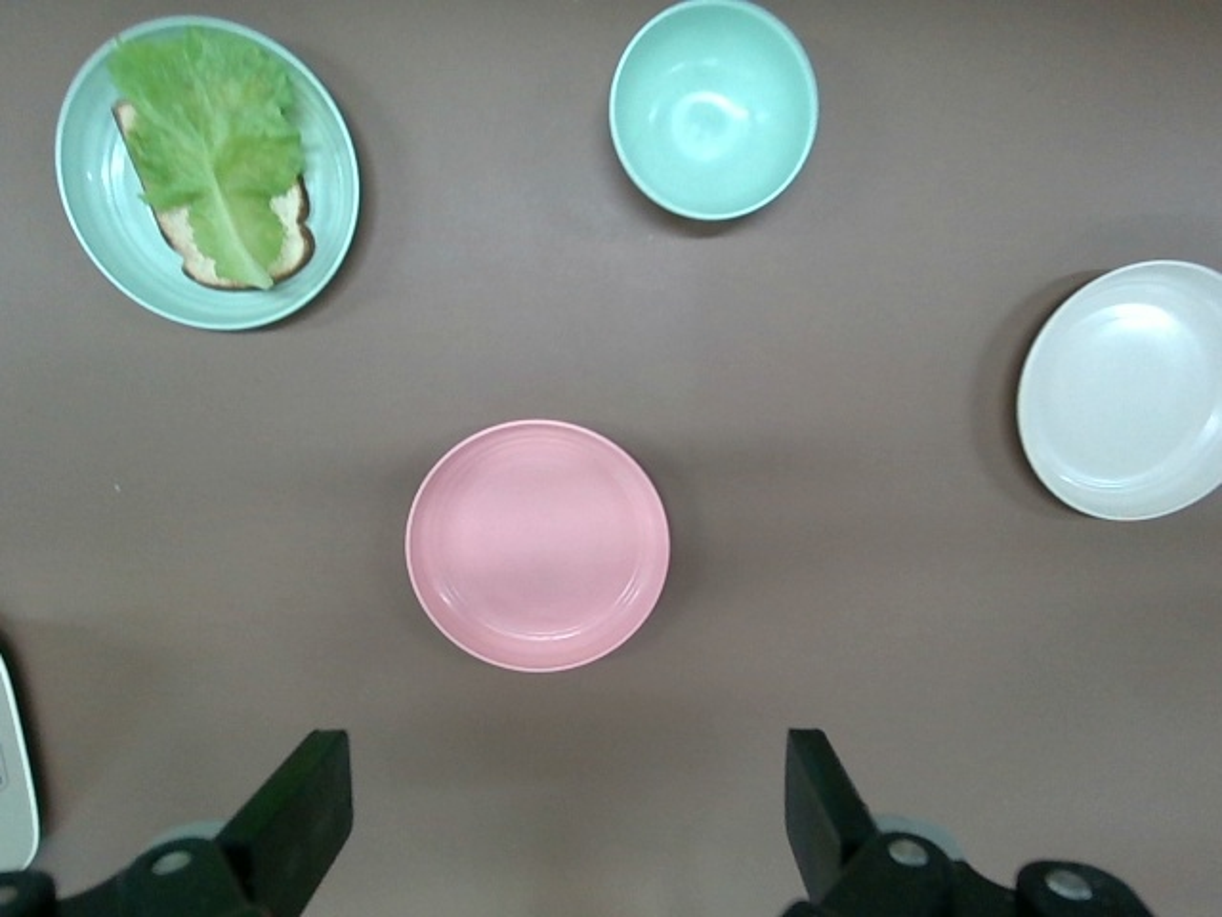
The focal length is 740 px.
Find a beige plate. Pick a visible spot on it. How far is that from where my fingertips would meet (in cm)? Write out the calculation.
Where the fingertips would meet: pixel (570, 746), depth: about 16.4 cm
Beige plate: pixel (1127, 390), depth: about 56.3 cm
Forward = object depth - fingertip depth = 56.3 - 16.4 = 39.9 cm
Right of the fingertips: about 40.2 cm
Down from the fingertips: about -12.1 cm
Straight-line distance = sqrt(forward^2 + right^2 + down^2) = sqrt(39.9^2 + 40.2^2 + (-12.1)^2) = 57.9 cm
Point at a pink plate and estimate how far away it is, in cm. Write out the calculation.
Location: (537, 545)
Edges: (405, 546), (669, 546)
Apparent size = 669 - 405 = 264 px
Actual size: about 19.7 cm
Distance from the camera = focal length * actual size / apparent size = 740 * 19.7 / 264 = 55.2 cm
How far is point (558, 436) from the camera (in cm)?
55.5
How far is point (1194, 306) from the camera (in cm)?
54.8
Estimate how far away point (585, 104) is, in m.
0.518
